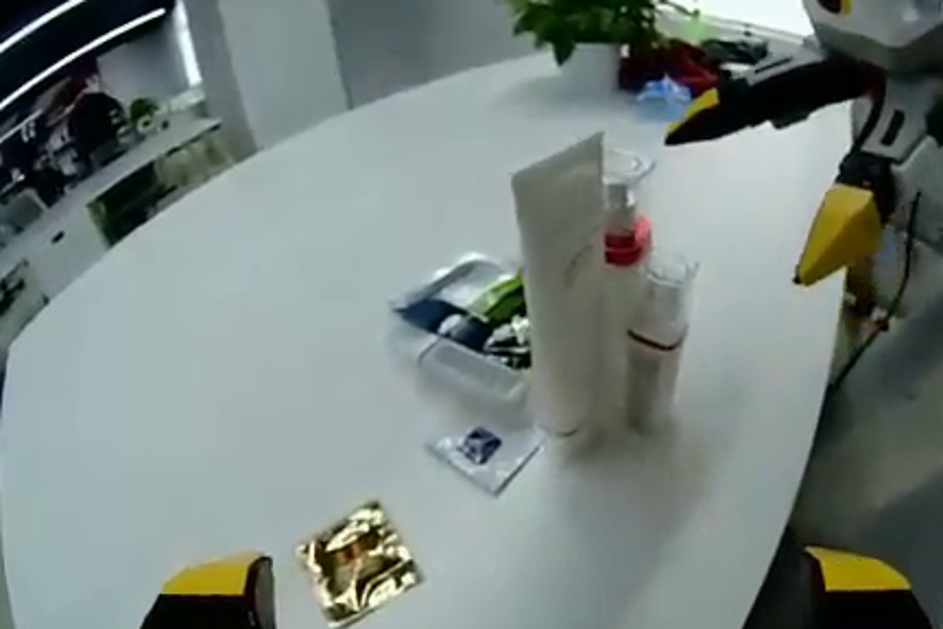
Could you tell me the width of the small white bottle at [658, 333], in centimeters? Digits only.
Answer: 3.0
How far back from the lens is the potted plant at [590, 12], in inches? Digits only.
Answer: 28.6
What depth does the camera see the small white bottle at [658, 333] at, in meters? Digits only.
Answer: 0.229
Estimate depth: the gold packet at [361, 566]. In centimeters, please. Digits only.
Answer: 24.0
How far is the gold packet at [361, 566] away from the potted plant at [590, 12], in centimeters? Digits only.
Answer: 98.6
